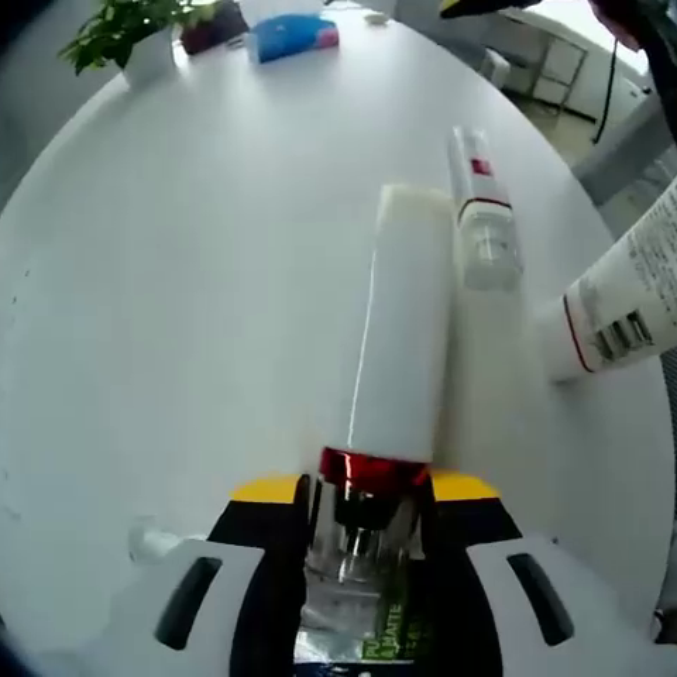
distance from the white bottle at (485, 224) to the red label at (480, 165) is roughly 0.044 m
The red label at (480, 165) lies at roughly 0.140 m from the camera.
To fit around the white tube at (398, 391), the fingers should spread 0.031 m.
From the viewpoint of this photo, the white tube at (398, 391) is 0.101 m away.
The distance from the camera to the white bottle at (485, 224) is 0.134 m.
